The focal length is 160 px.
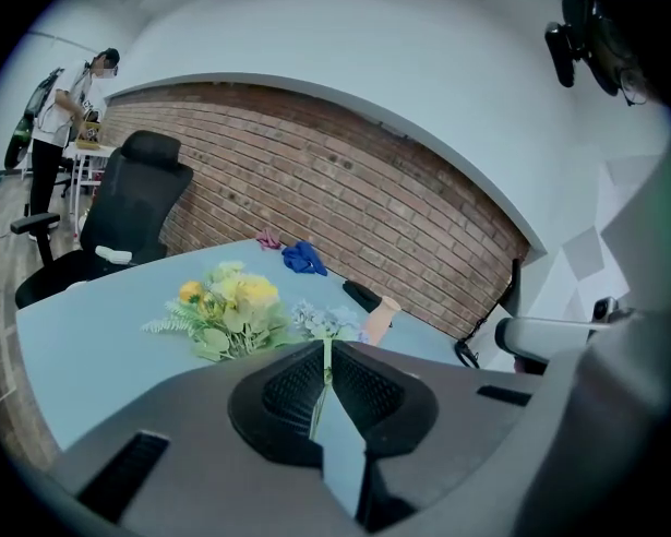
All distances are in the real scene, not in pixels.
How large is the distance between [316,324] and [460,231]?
0.75 meters

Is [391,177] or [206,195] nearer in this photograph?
[391,177]

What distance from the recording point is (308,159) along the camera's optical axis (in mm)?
621

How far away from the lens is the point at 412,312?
0.76m

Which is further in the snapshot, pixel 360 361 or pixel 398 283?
pixel 398 283

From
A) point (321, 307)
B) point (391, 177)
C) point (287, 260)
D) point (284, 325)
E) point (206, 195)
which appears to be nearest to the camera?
point (284, 325)

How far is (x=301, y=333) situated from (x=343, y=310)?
87 millimetres

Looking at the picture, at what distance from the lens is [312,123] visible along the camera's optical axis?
0.57 metres

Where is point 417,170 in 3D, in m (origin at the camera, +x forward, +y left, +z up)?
(0.593, -0.350, 0.409)

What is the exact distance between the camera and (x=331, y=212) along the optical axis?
673mm

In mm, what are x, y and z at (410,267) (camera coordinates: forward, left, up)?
(705, -337, 1)

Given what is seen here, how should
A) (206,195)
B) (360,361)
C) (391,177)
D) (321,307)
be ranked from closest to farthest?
(360,361)
(321,307)
(391,177)
(206,195)

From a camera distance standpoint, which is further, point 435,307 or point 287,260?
point 435,307

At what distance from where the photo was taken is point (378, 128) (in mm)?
557

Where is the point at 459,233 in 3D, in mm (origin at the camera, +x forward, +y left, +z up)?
(642, -567, 155)

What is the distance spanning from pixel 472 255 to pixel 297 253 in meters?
0.80

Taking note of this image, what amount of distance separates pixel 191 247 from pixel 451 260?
139.7 centimetres

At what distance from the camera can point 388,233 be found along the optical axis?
0.68 m

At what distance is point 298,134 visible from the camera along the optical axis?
59.2 cm

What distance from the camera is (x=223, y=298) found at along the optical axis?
18.3cm

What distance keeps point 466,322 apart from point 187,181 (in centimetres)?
164.4

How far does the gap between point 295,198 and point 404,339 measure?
2.299 feet

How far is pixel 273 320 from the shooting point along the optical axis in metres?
0.21
